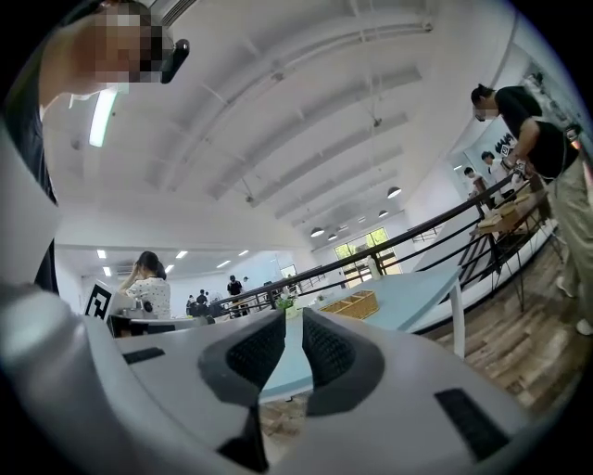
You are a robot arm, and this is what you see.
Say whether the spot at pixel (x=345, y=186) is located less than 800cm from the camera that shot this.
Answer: Yes.
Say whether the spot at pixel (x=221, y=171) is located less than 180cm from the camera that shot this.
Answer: No.
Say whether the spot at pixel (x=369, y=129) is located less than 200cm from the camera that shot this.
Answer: No.
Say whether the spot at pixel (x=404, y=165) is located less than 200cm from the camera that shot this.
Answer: No.
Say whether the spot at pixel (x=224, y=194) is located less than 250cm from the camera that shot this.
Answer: No.
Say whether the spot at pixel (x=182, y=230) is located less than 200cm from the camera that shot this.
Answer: No.
